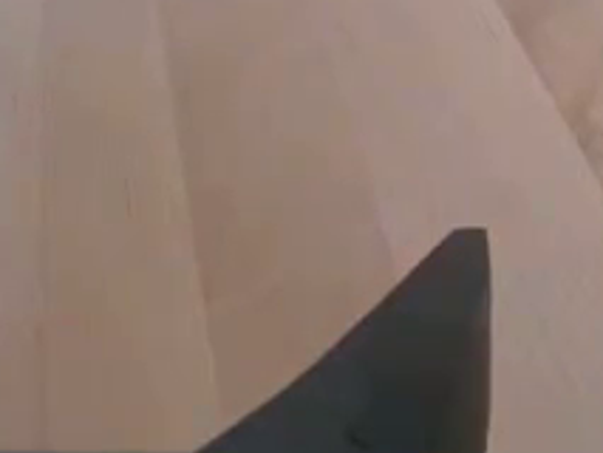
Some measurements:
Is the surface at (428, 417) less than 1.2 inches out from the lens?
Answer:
no
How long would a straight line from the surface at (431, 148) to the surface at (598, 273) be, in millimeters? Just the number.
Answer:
53
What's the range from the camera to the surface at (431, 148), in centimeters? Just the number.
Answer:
20.2
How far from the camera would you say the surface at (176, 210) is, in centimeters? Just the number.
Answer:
23.8
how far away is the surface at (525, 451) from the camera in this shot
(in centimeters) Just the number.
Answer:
15.7
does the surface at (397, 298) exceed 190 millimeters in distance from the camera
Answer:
no
